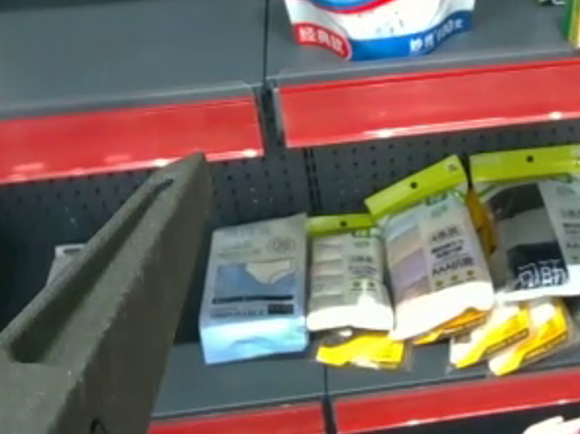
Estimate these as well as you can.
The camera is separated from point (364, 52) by 41.0 centimetres.
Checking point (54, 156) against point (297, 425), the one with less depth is point (54, 156).
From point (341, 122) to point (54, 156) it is 18.1 centimetres.
